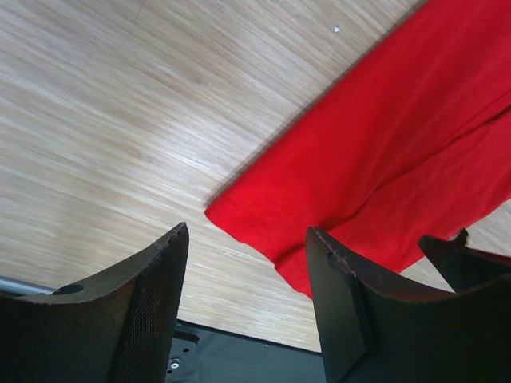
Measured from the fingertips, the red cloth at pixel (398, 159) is 181 millimeters away.
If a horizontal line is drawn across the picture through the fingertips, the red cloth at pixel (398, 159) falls above it.
